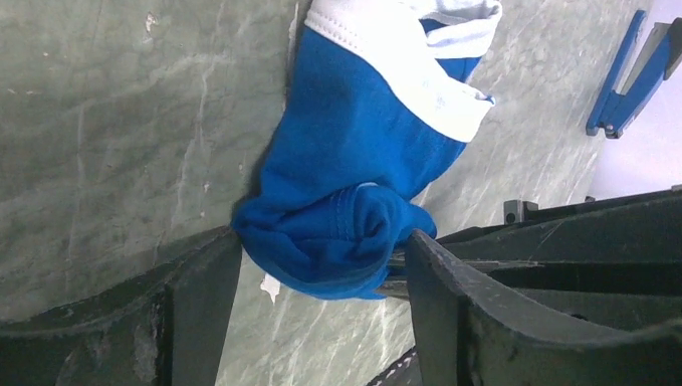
### What's the range from the camera to point (262,127)?
5.7 inches

### Which would the camera see as farther away: point (283,147) or point (126,202)?
point (283,147)

### Depth check: is point (181,194) in front of point (12,213) from the camera's point of view? (yes/no)
no

